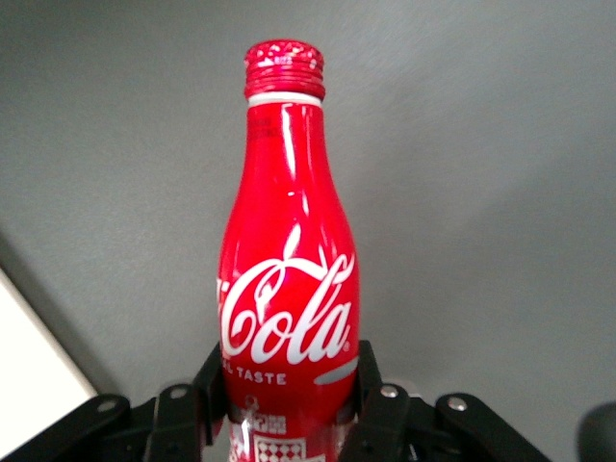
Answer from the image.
The spot at pixel <264, 35> or the coke bottle at <290, 289>, which one's closer?

The coke bottle at <290, 289>

Compute the norm of the vector from the coke bottle at <290, 289> to the spot at pixel <190, 225>.

143 mm

What is the distance between the spot at pixel <443, 386> and the spot at pixel <267, 310>, measured point to point?

182 mm

i need the depth for the spot at pixel <104, 374>

238 mm

If I'm looking through this camera, how far away is the spot at pixel <267, 310>?

110 mm

The spot at pixel <580, 64> is how far from the camera?

228 mm

How far back from the lens is the spot at pixel <443, 386>?

241 mm

